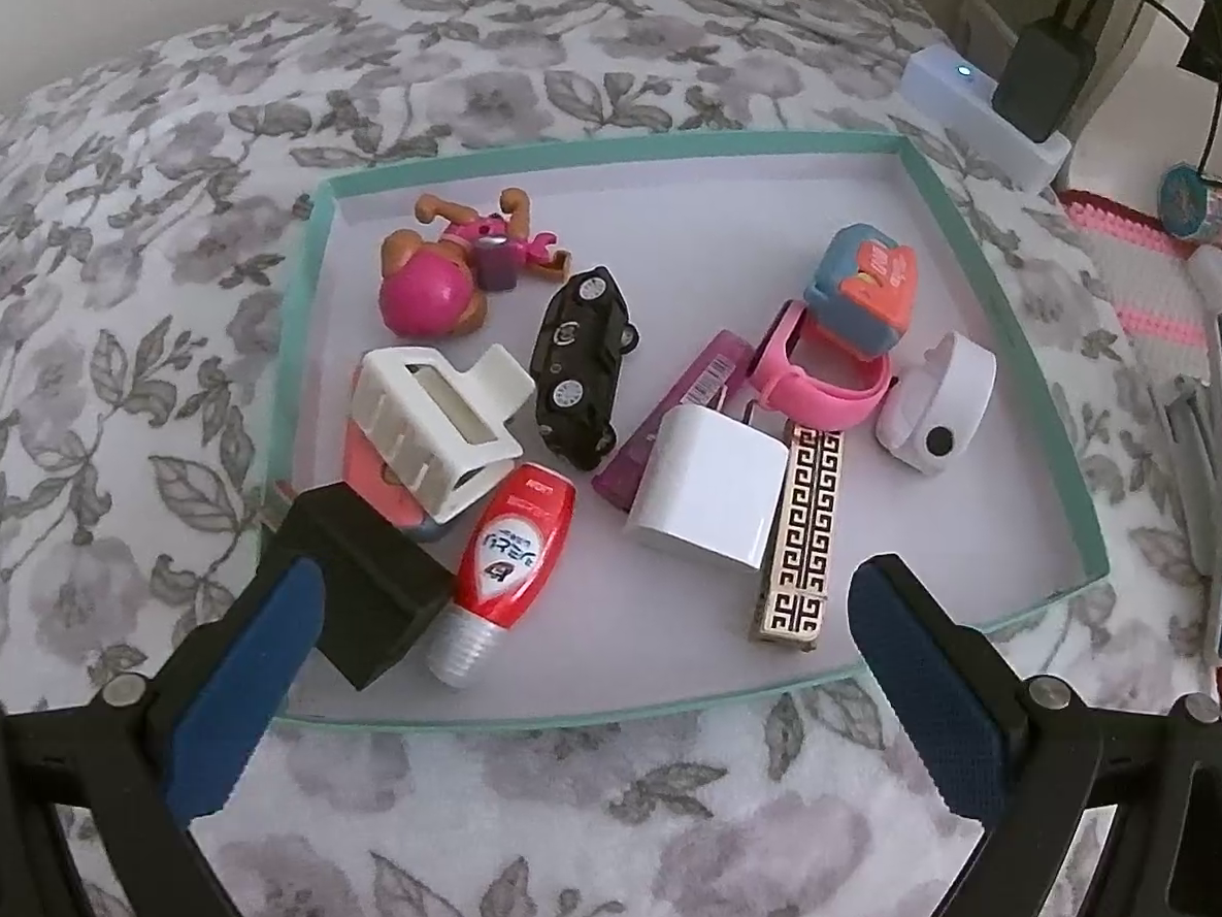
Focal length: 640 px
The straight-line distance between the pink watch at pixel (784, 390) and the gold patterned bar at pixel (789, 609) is 72 mm.
